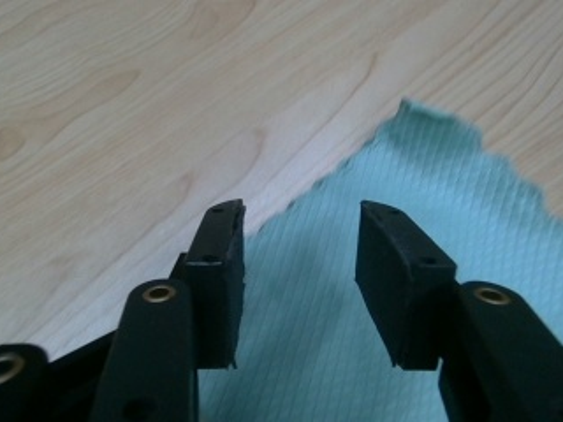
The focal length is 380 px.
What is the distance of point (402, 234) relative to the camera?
0.274 ft

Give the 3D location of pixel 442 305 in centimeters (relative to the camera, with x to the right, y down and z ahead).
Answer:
(3.0, 1.8, 7.3)

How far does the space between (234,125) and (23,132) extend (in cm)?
8.3

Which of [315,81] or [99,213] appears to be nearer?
[99,213]

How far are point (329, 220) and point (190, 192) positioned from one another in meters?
0.051

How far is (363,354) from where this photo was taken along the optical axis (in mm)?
97

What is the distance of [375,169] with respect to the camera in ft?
0.471

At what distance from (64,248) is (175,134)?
5.8 cm

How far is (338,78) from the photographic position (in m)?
0.163

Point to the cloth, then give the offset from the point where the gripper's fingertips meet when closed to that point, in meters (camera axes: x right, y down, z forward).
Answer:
(419, 176), offset (0.046, -0.020, 0.029)

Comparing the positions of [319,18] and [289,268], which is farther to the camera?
[319,18]

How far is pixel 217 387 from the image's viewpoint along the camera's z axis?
0.094 meters

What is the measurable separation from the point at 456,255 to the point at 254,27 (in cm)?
13.0

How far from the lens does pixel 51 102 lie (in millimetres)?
152

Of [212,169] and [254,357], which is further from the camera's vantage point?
[212,169]

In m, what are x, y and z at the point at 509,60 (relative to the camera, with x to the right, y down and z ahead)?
(0.100, -0.066, 0.171)

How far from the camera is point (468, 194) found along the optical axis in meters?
0.140

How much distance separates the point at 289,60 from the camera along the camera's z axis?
0.166m
